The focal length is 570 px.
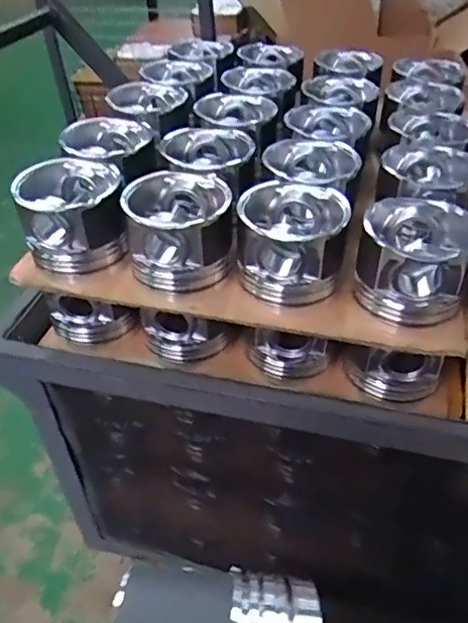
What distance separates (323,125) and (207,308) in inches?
14.52

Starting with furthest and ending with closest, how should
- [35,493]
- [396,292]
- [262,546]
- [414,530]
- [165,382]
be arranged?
[35,493], [262,546], [414,530], [165,382], [396,292]

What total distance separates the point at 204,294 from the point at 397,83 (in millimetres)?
531

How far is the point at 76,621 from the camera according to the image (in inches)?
44.01

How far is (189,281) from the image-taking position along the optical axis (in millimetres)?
613

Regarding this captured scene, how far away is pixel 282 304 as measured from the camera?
1.960 feet

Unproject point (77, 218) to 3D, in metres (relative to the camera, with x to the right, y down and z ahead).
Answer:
(-0.162, -0.096, 0.594)

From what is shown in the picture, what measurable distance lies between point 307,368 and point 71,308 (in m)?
0.288

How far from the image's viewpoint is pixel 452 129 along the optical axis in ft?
2.531

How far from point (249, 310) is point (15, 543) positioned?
3.185 feet

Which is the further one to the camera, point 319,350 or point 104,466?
point 104,466

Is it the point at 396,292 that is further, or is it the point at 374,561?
the point at 374,561

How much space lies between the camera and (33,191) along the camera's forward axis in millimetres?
625

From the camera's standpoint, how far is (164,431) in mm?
824

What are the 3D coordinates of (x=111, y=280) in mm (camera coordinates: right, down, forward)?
(-139, -35, 652)

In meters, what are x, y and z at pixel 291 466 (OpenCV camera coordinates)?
(0.083, 0.220, 0.799)

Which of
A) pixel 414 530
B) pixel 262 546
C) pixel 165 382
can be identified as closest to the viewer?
pixel 165 382

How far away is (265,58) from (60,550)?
1.060m

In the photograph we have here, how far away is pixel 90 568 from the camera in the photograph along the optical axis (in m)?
1.203

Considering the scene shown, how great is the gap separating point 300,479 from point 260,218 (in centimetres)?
38.9

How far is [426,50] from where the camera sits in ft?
7.140

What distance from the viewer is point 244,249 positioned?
0.585 m
